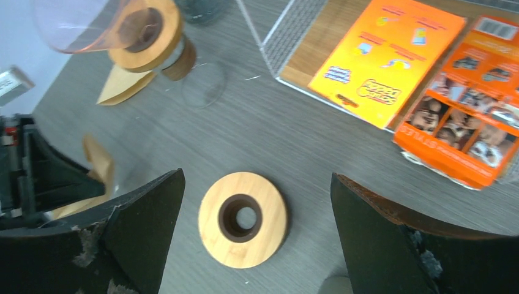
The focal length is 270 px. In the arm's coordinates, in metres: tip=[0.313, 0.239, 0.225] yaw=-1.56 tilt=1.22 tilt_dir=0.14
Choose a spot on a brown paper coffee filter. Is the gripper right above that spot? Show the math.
Brown paper coffee filter: pixel (98, 156)
Where the gripper would land: (309, 210)
Error right in the image ≈ -0.270 m
Error up in the image ≈ 0.069 m
Image right, in the arm's axes = (cos(yaw), sin(yaw)) = (cos(-1.56), sin(-1.56)) = (0.011, -1.000)
Image up, in the arm's axes = (-sin(yaw), cos(yaw)) = (1.000, 0.011)
Move = error right * image right + error up * image up = -0.270 * (0.011, -1.000) + 0.069 * (1.000, 0.011) = (0.066, 0.271) m
Goal = tip + move = (0.313, 0.239) + (0.066, 0.271) = (0.379, 0.510) m
Distance to move = sqrt(0.066^2 + 0.271^2) = 0.279 m
Lined up (within 0.02 m)? 0.279 >= 0.02, so no
